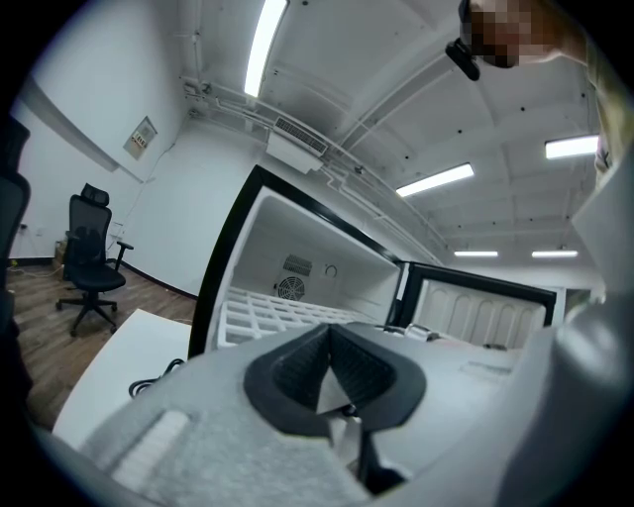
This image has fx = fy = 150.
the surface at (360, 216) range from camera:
11.2 feet
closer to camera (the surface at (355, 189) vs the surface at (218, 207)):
the surface at (218, 207)
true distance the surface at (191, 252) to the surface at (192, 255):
0.2 feet
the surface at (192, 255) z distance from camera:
6.9 feet
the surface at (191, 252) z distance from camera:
6.9 feet
